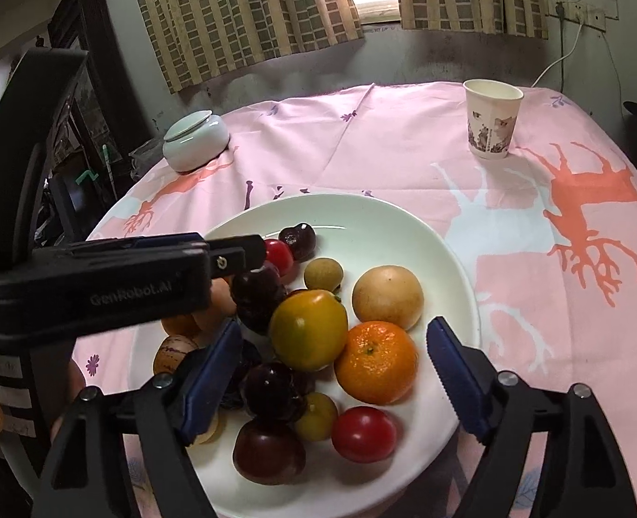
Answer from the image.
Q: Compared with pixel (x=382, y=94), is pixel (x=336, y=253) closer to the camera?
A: Yes.
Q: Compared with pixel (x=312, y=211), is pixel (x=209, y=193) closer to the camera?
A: No.
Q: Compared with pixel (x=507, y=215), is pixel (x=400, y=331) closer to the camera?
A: Yes.
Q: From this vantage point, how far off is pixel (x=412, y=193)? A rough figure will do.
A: 27 cm.
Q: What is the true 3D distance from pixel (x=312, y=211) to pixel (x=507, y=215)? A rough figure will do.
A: 18 cm.
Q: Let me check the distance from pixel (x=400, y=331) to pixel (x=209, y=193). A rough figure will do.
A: 35 cm.
